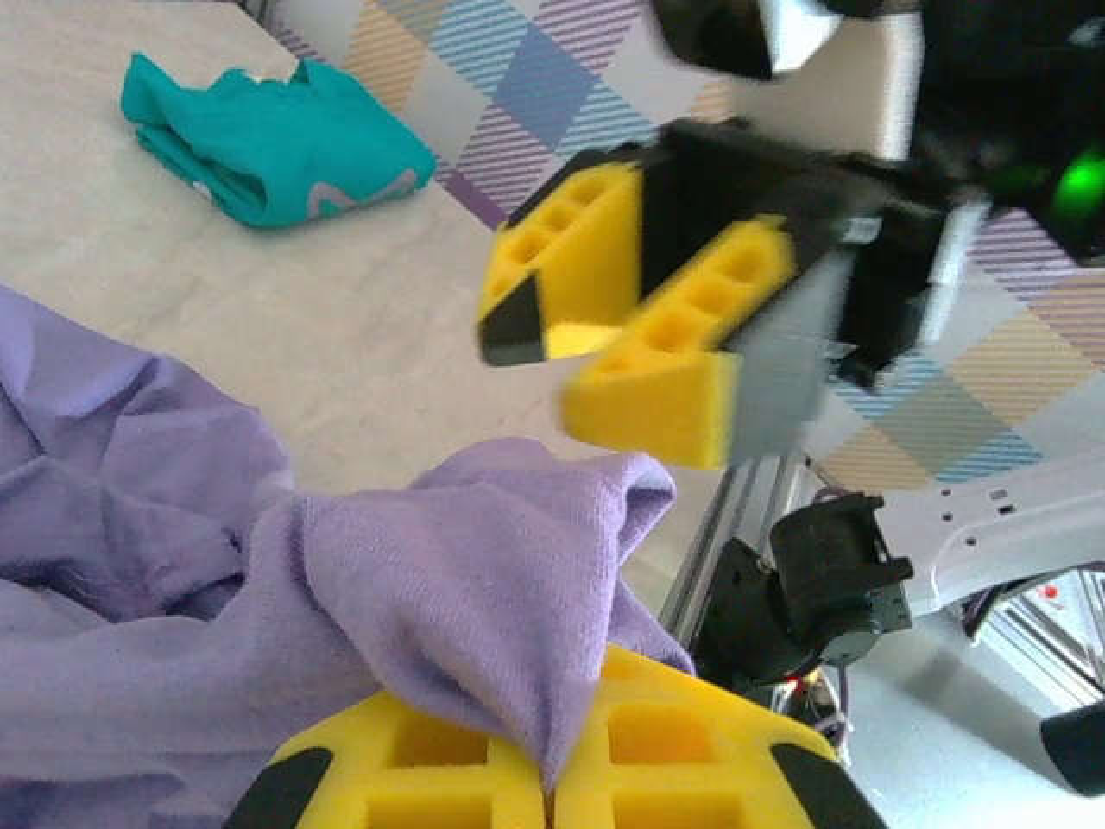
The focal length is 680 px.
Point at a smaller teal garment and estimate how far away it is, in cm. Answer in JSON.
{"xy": [282, 154], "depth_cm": 49.8}
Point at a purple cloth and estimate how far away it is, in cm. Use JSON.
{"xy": [432, 600], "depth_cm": 7.1}
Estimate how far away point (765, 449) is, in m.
0.165
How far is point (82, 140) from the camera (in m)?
0.478
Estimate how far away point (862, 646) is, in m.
0.406
